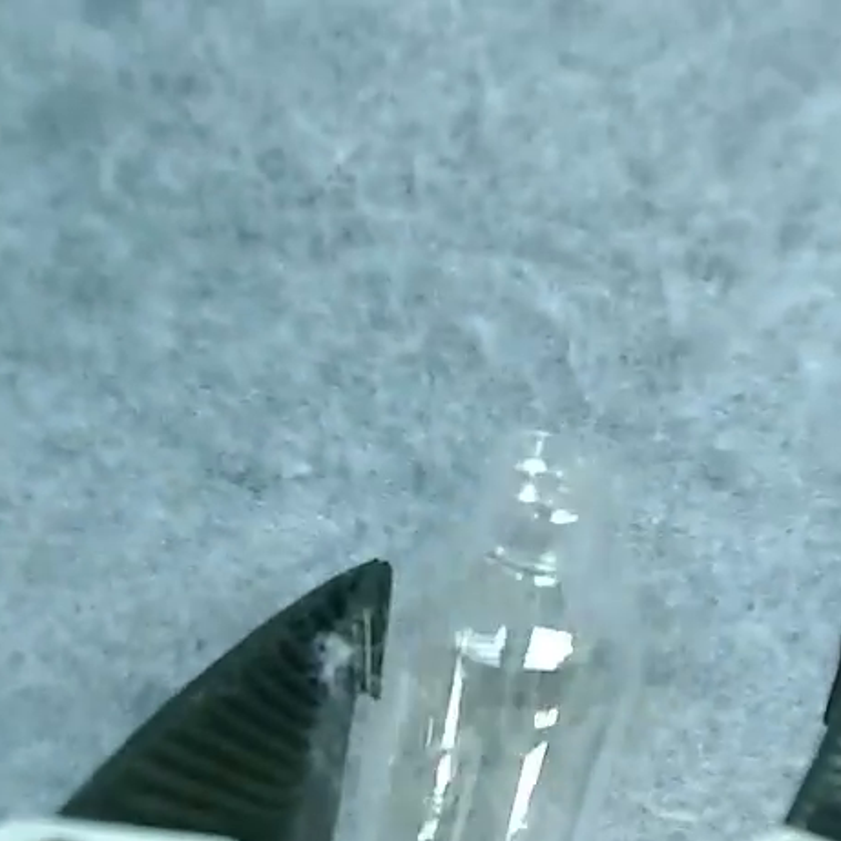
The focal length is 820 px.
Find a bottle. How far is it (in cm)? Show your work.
Pixel: (506, 690)
Edges: (414, 647), (614, 666)
Size in the image = √((614 - 414)² + (666 - 647)²) = 201 px
Real size ≈ 3.8 cm
Depth = focal length × real size / size in the image = 820 × 3.8 / 201 = 15.5 cm
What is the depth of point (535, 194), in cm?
12.2
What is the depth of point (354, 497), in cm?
14.4
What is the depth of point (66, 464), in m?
0.143
